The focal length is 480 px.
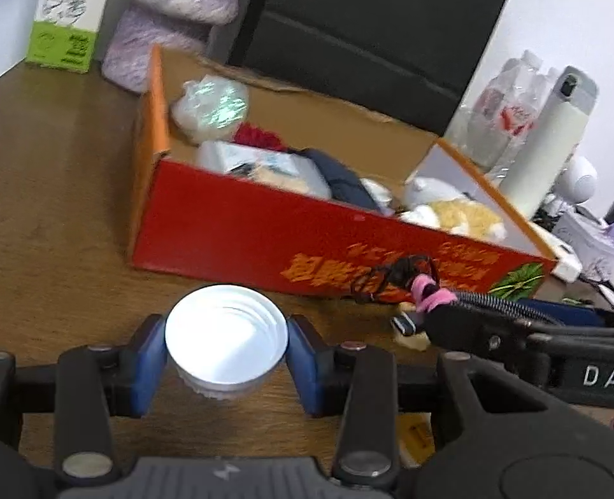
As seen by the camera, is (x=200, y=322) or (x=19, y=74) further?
(x=19, y=74)

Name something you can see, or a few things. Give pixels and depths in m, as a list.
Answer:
- white bottle cap (227,344): 0.139 m
- black paper bag (379,0): 0.451 m

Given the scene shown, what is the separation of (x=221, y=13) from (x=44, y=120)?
0.682ft

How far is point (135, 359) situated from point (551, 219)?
762 millimetres

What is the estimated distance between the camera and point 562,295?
0.513 metres

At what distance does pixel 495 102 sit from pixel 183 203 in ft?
1.830

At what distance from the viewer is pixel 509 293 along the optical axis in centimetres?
36.2

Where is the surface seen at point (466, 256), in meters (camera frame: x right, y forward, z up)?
(0.109, 0.311, -0.006)

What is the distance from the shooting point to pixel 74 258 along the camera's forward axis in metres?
0.235

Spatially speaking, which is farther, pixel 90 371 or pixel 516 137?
pixel 516 137

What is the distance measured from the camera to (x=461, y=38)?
48.0cm

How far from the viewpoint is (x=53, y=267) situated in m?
0.223

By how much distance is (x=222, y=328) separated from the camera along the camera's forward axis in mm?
142

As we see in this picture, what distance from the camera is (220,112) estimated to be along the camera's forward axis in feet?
1.232

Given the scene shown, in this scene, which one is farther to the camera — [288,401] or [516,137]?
[516,137]

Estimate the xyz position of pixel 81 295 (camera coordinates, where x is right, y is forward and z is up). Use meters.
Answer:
(-0.112, 0.218, -0.025)

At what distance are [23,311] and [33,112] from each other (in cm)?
22.9

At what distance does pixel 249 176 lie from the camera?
0.918ft
